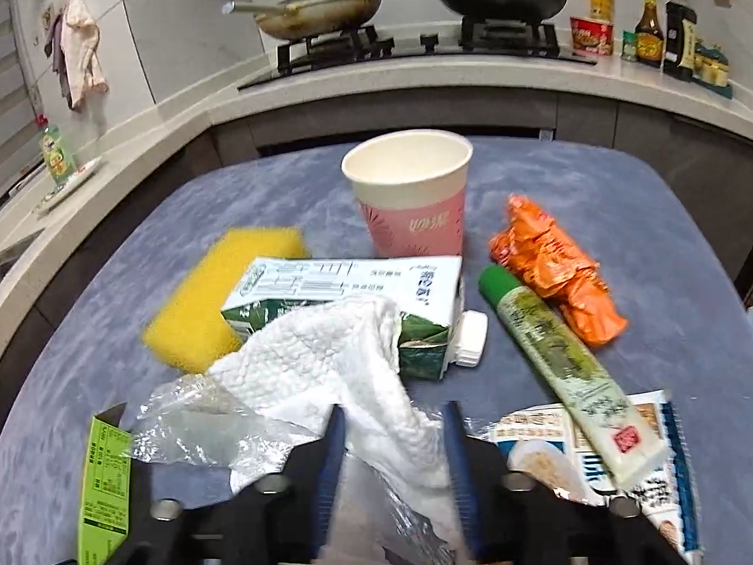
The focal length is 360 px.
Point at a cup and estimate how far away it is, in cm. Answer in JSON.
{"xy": [411, 209], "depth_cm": 17.4}
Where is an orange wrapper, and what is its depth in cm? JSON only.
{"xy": [534, 249], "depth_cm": 18.8}
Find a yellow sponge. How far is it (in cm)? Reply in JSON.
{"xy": [188, 332], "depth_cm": 19.7}
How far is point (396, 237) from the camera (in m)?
0.192
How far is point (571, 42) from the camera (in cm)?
69.3
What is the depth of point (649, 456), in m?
0.122
